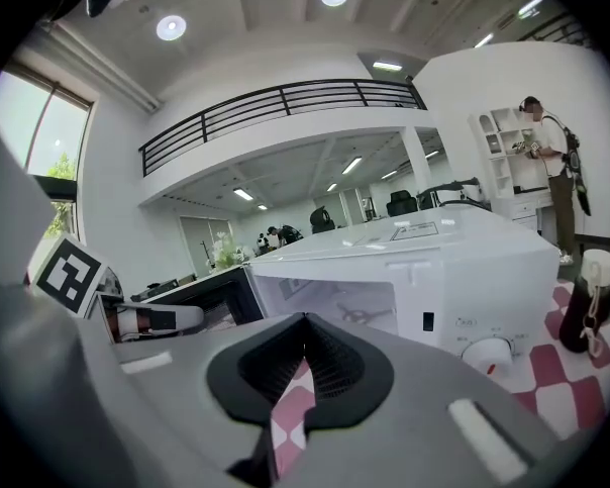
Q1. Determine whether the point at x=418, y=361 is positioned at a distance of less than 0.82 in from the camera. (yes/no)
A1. No.

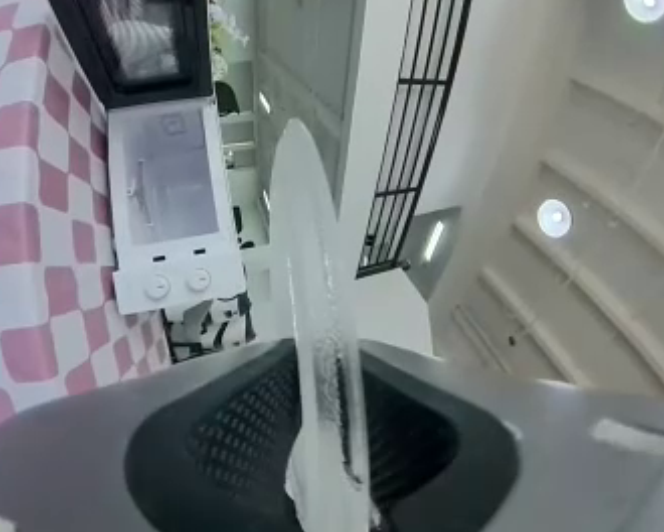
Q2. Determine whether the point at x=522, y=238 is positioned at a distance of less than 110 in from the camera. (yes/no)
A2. No.

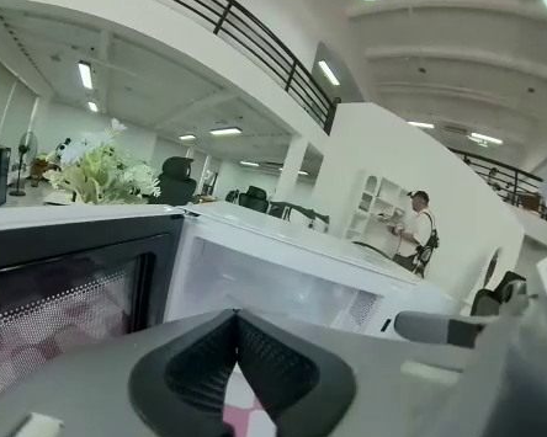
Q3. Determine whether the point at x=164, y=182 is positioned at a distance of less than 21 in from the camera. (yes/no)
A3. No.

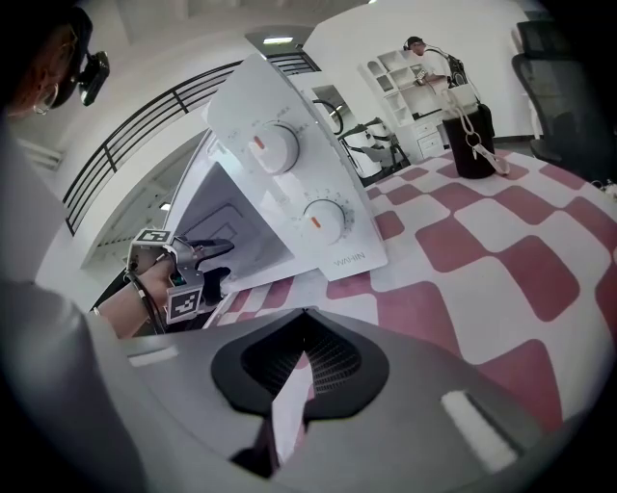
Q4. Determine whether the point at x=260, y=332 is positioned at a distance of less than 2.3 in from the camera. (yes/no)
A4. No.

